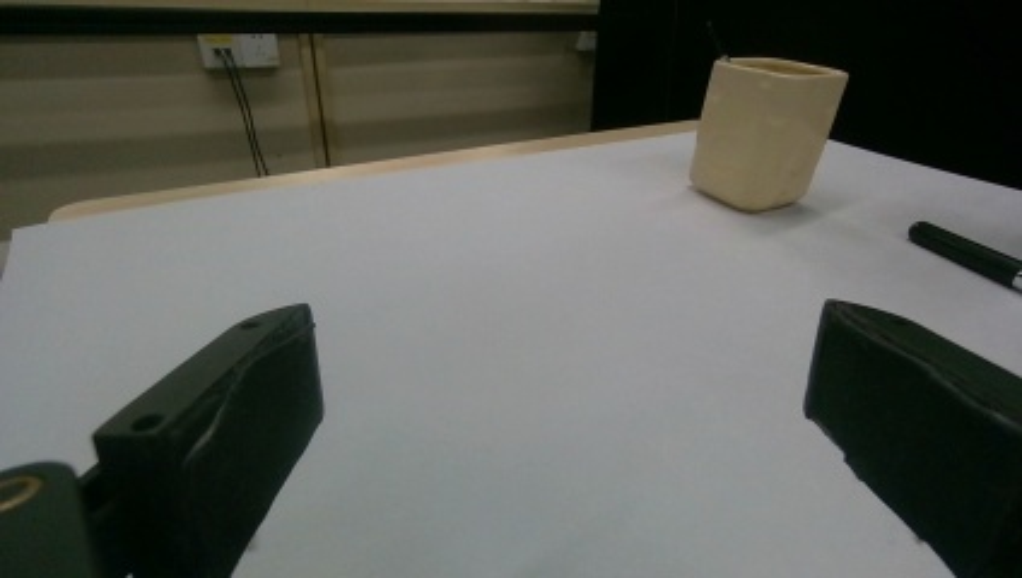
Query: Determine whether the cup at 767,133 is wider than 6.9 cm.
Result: Yep.
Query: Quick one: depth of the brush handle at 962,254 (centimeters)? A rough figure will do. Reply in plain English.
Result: Roughly 37 cm.
